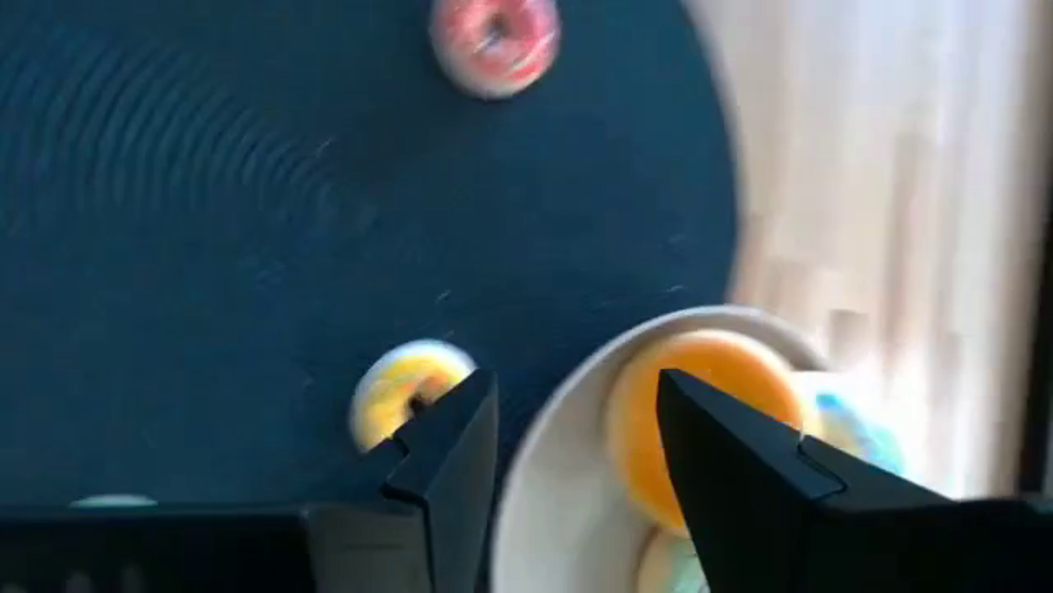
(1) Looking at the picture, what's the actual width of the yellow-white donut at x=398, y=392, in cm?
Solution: 2.1 cm
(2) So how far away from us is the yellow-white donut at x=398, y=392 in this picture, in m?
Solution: 0.196 m
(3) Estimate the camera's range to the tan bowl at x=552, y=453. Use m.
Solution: 0.214 m
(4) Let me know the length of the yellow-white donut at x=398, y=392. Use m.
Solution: 0.048 m
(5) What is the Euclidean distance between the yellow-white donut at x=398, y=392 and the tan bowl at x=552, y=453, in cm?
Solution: 6.6 cm
